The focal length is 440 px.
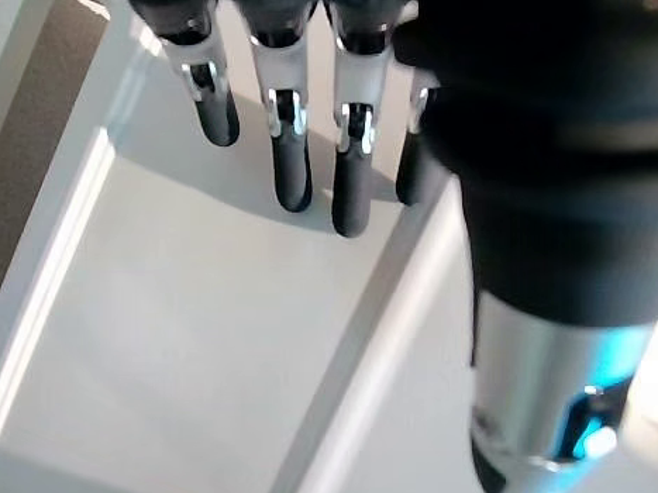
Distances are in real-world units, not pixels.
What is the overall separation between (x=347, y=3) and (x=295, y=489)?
142 mm

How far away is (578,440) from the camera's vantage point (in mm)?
67

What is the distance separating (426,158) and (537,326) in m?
0.088

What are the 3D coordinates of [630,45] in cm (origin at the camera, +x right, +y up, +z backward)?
(2.8, 1.9, -4.4)

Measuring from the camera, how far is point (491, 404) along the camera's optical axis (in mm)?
73

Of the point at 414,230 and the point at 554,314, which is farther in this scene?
the point at 414,230

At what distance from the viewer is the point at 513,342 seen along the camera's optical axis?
6.5 cm

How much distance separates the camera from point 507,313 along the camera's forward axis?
0.210 ft

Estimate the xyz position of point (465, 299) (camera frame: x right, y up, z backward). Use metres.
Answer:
(0.044, -0.017, -0.139)

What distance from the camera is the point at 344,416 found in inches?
5.60

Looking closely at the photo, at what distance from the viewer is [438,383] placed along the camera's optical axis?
13.9 cm

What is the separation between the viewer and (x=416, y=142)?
142 millimetres

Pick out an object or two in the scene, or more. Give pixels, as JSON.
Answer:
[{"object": "white frame rails", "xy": [58, 241]}]

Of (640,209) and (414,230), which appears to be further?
(414,230)

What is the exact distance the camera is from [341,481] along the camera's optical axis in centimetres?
14.3

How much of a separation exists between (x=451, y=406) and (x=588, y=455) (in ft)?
0.233

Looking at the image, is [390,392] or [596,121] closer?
[596,121]

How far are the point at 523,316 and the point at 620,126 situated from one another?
0.027 m
